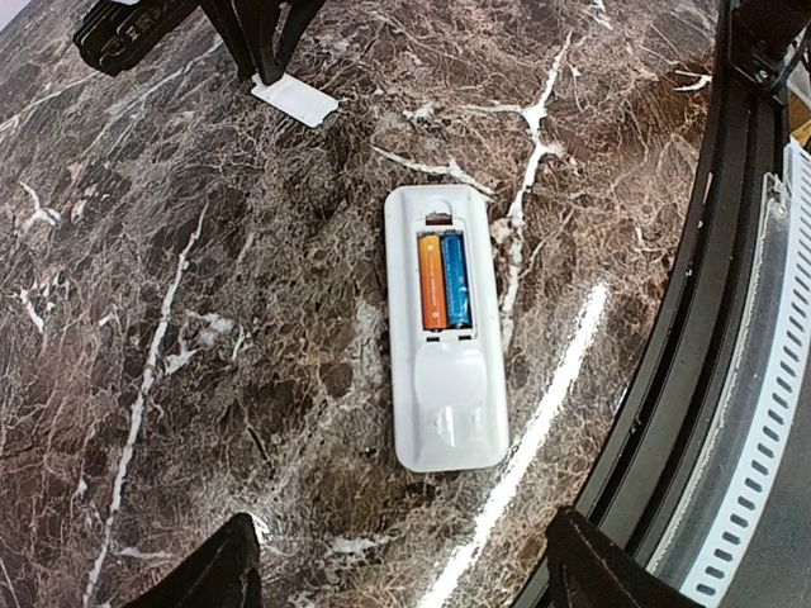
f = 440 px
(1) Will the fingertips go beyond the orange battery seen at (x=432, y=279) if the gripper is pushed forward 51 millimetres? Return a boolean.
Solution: False
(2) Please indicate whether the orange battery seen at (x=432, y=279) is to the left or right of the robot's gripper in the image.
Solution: right
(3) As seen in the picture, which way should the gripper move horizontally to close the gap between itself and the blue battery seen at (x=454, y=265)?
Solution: right
